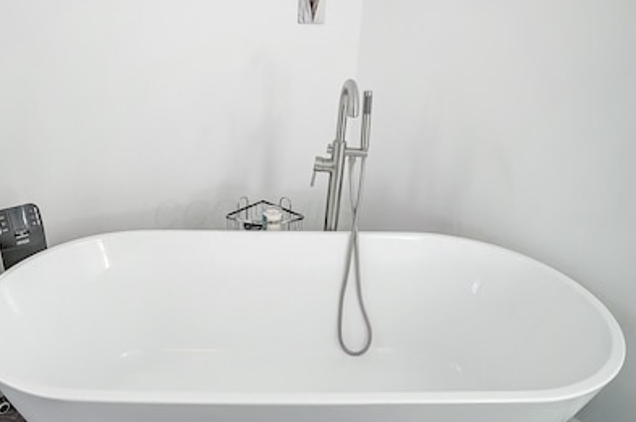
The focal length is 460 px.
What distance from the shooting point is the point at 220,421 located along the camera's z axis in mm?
850

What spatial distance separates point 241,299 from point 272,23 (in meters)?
1.06

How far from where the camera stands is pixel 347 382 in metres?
1.53

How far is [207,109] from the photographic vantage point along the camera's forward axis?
1.73 m

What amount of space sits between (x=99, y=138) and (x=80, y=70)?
0.24 meters

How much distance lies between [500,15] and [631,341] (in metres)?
1.02

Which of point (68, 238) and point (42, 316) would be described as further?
point (68, 238)

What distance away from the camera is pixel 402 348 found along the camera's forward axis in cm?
164

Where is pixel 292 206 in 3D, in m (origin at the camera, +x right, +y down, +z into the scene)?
(-0.13, -0.02, 2.08)

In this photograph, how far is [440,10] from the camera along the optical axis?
168 cm

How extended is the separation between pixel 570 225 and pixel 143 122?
1442 millimetres

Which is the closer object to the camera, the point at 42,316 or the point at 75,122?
the point at 42,316

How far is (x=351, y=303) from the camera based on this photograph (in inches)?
63.7

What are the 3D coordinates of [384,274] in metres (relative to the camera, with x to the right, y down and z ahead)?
(0.22, 0.22, 1.61)

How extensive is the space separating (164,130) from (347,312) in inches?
37.6

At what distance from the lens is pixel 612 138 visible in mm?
1321

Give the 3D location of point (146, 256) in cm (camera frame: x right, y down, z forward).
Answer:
(-58, 15, 147)

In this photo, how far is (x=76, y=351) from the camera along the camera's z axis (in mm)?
1317

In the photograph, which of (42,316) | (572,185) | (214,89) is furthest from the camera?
(214,89)

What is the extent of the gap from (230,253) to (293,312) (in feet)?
1.01

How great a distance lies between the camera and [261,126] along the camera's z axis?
187 cm

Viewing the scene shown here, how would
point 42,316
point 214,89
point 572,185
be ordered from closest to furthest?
point 42,316
point 572,185
point 214,89

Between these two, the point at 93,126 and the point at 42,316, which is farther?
the point at 93,126
